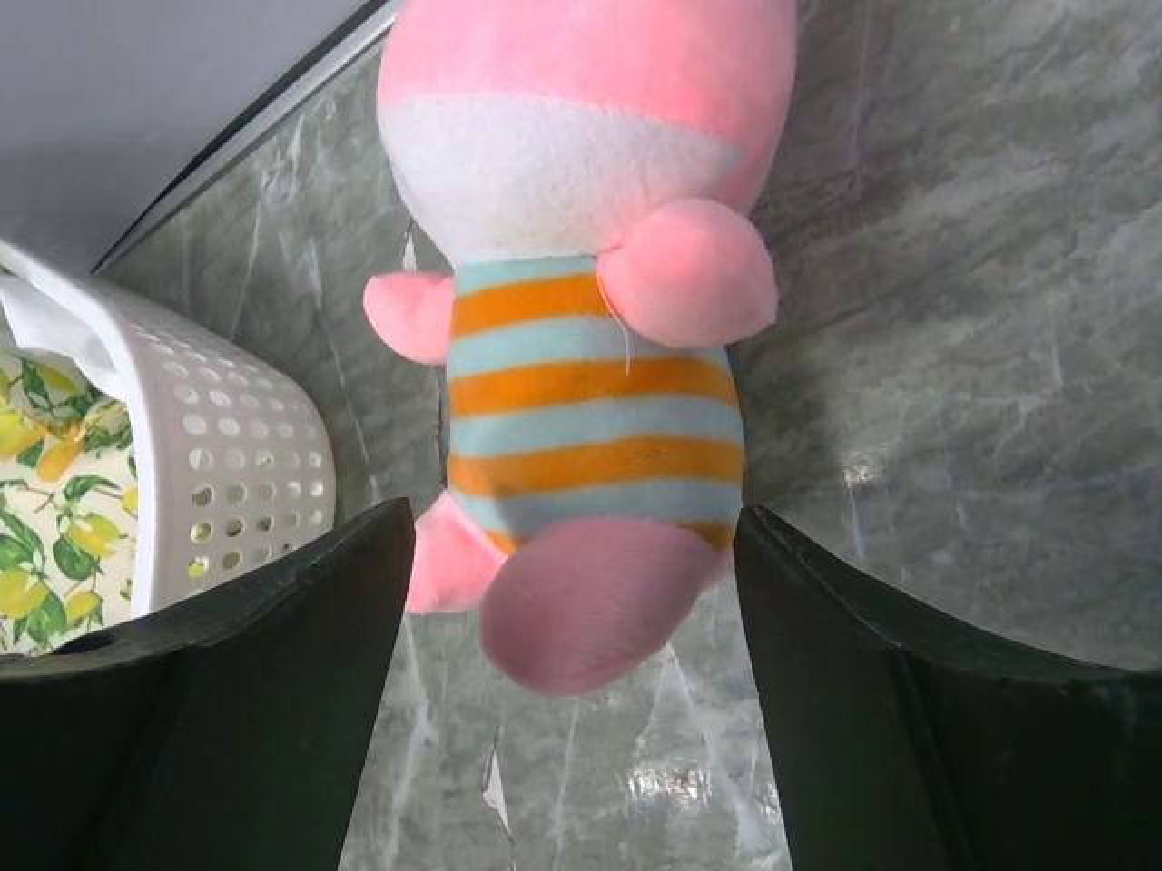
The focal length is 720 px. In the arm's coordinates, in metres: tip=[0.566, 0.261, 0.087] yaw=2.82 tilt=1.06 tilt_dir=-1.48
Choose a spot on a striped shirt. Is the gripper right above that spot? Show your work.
Striped shirt: at (583, 418)
Going straight down, the gripper lands at: (569, 520)
Gap right in the image ≈ 0.006 m
Gap up in the image ≈ 0.021 m
Image right, in the arm's axes = (cos(yaw), sin(yaw)) = (cos(2.82), sin(2.82)) = (-0.949, 0.316)
Image up, in the arm's axes = (-sin(yaw), cos(yaw)) = (-0.316, -0.949)
Move = gap right × image right + gap up × image up = 0.006 × (-0.949, 0.316) + 0.021 × (-0.316, -0.949) = (-0.012, -0.018) m
Target = tip + move = (0.566, 0.261) + (-0.012, -0.018) = (0.554, 0.243) m
Distance to move = √((-0.012)² + (-0.018)²) = 0.022 m
Lined up (within 0.02 m)? 0.022 ≥ 0.02, so no
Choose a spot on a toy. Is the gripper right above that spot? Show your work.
Toy: at (578, 146)
Going straight down, the gripper lands at: (569, 520)
Gap right in the image ≈ 0.016 m
Gap up in the image ≈ 0.069 m
Image right, in the arm's axes = (cos(yaw), sin(yaw)) = (cos(2.82), sin(2.82)) = (-0.949, 0.316)
Image up, in the arm's axes = (-sin(yaw), cos(yaw)) = (-0.316, -0.949)
Move = gap right × image right + gap up × image up = 0.016 × (-0.949, 0.316) + 0.069 × (-0.316, -0.949) = (-0.037, -0.060) m
Target = tip + move = (0.566, 0.261) + (-0.037, -0.060) = (0.529, 0.201) m
Distance to move = √((-0.037)² + (-0.060)²) = 0.070 m
Lined up (within 0.02 m)? 0.070 ≥ 0.02, so no
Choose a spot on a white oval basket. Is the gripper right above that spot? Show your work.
White oval basket: at (231, 449)
Going straight down, the gripper lands at: (569, 520)
Gap right in the image ≈ -0.148 m
Gap up in the image ≈ 0.016 m
Image right, in the arm's axes = (cos(yaw), sin(yaw)) = (cos(2.82), sin(2.82)) = (-0.949, 0.316)
Image up, in the arm's axes = (-sin(yaw), cos(yaw)) = (-0.316, -0.949)
Move = gap right × image right + gap up × image up = -0.148 × (-0.949, 0.316) + 0.016 × (-0.316, -0.949) = (0.135, -0.062) m
Target = tip + move = (0.566, 0.261) + (0.135, -0.062) = (0.701, 0.199) m
Distance to move = √(0.135² + (-0.062)²) = 0.149 m
Lined up (within 0.02 m)? 0.149 ≥ 0.02, so no
